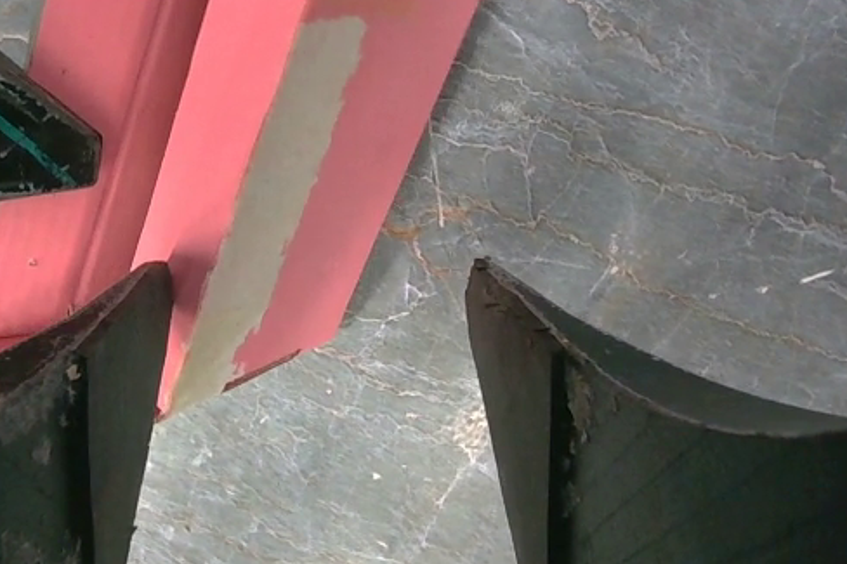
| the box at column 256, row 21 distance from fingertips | 6 centimetres |
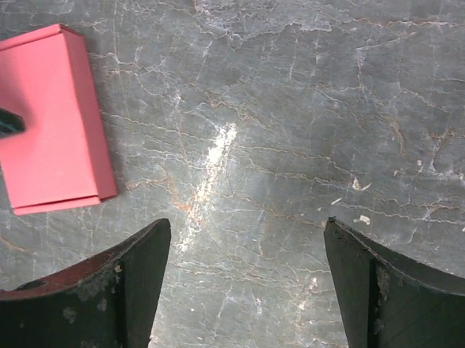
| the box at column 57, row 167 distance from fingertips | 17 centimetres |
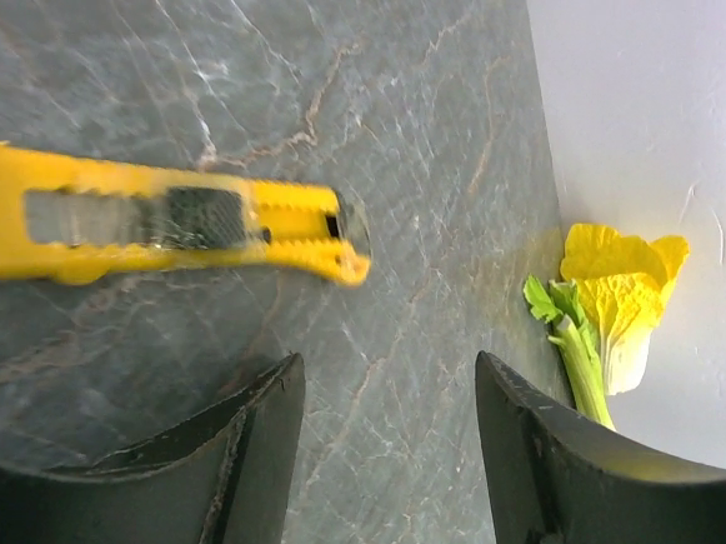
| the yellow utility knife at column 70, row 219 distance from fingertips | 9 centimetres |
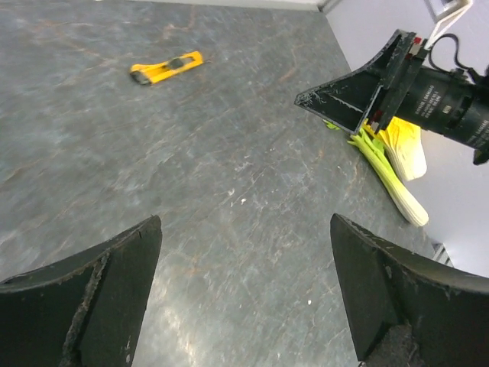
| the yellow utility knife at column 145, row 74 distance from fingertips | 35 centimetres |
